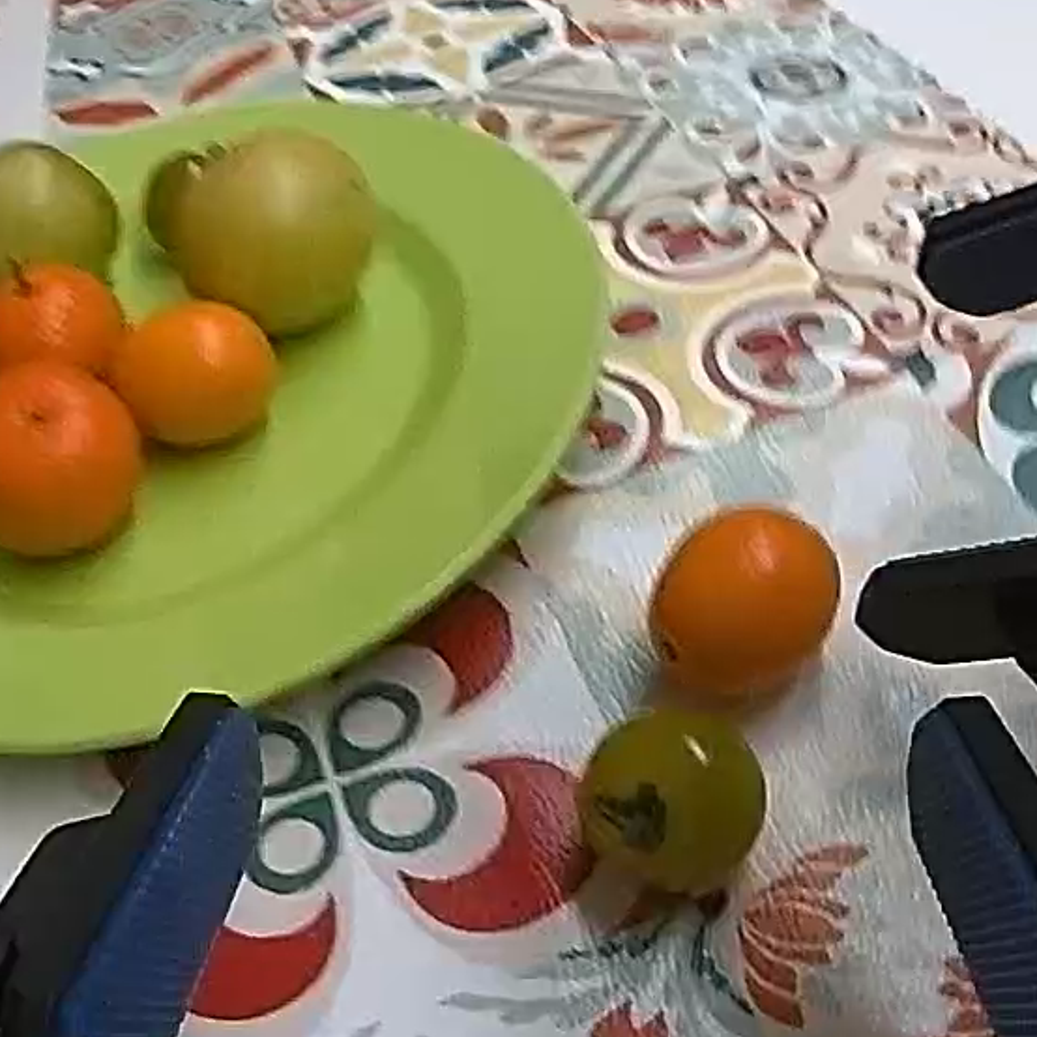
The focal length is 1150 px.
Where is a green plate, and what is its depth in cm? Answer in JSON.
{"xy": [425, 416], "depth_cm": 25.2}
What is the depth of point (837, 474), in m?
0.241
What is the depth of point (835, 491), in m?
0.237
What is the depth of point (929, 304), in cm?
27.8
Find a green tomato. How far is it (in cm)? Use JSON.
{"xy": [674, 779], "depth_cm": 16.7}
